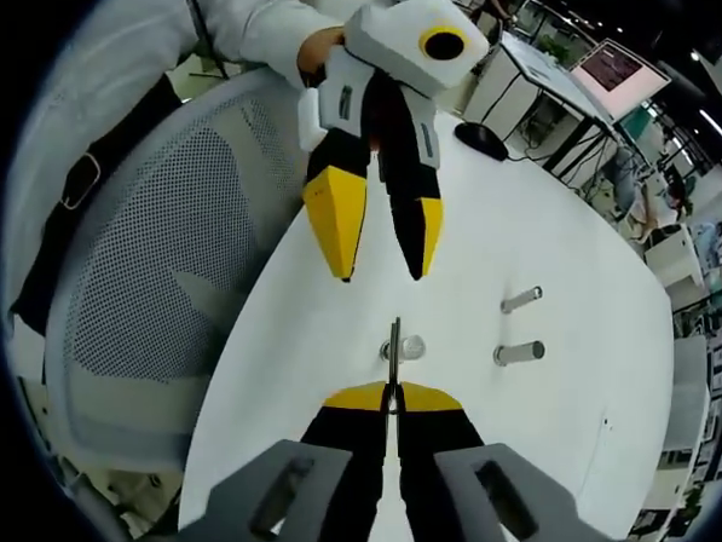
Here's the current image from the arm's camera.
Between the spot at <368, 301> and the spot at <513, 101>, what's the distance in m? 1.918
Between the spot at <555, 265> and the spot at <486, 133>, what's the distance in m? 0.262
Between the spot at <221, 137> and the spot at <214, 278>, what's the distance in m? 0.147
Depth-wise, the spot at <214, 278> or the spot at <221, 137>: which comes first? spot at <221, 137>
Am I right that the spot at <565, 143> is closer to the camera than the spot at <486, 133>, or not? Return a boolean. False
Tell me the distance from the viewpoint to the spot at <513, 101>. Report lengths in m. 1.278
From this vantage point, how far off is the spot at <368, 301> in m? 0.262
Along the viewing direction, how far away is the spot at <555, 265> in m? 0.324
